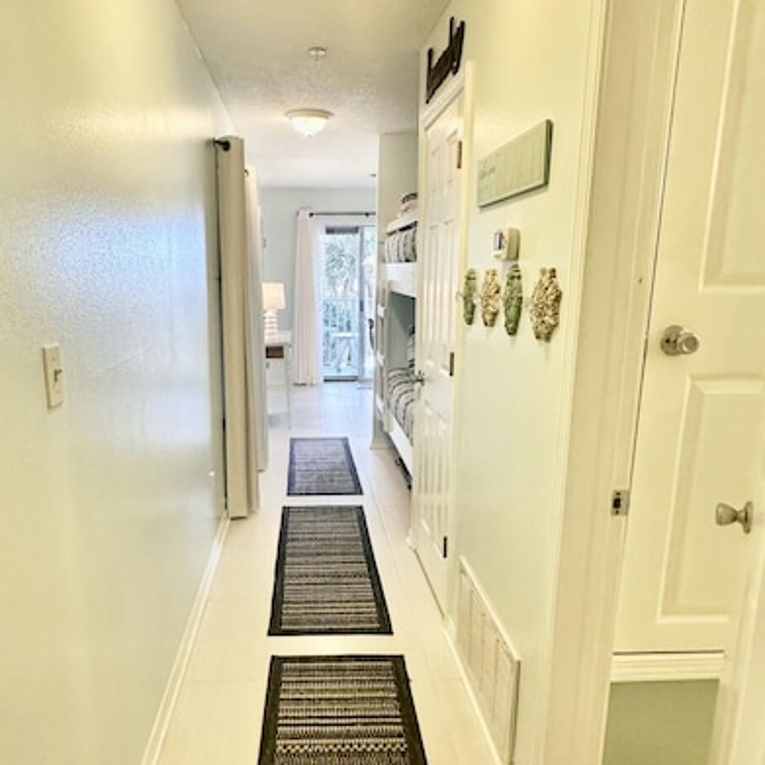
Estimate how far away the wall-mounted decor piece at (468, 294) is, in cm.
231.2
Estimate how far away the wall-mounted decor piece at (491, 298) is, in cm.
203.9
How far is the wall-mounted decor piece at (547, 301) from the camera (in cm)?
156.3
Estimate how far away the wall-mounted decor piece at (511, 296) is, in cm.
181.5
